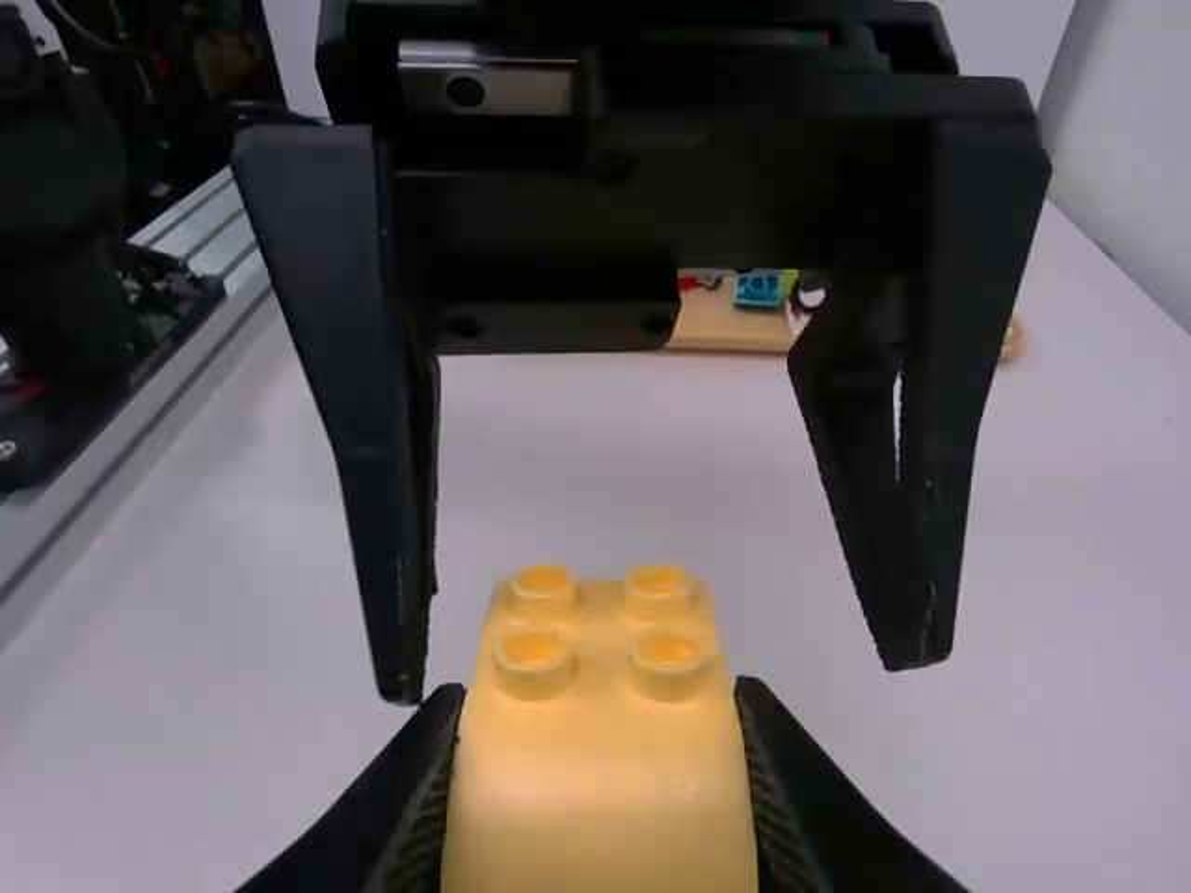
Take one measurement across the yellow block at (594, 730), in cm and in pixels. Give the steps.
Real size ≈ 3.0 cm
Edges: (460, 730), (739, 730)
Size in the image = 739 - 460 = 279 px
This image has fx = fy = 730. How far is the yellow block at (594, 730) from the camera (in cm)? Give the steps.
Depth = focal length * real size / size in the image = 730 * 3.0 / 279 = 7.8 cm
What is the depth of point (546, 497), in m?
0.388
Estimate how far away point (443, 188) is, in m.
0.126
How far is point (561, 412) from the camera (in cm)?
44.4
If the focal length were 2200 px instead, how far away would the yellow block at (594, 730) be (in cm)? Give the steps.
Depth = focal length * real size / size in the image = 2200 * 3.0 / 279 = 23.7 cm
